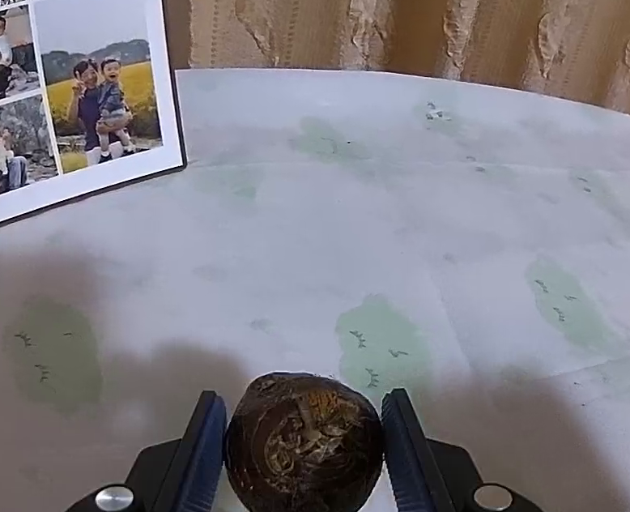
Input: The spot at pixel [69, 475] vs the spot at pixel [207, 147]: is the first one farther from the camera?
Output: no
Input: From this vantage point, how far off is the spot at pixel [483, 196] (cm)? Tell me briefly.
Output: It's 33.7 centimeters away.
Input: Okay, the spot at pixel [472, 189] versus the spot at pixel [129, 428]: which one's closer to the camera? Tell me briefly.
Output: the spot at pixel [129, 428]
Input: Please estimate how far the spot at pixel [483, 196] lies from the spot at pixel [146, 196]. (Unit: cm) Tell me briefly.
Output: Straight line: 22.7 centimeters.
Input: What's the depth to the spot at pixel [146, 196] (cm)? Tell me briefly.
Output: About 29.3 centimeters.
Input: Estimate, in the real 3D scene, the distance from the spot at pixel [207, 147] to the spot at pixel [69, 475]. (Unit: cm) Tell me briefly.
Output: They're about 24.1 centimeters apart.
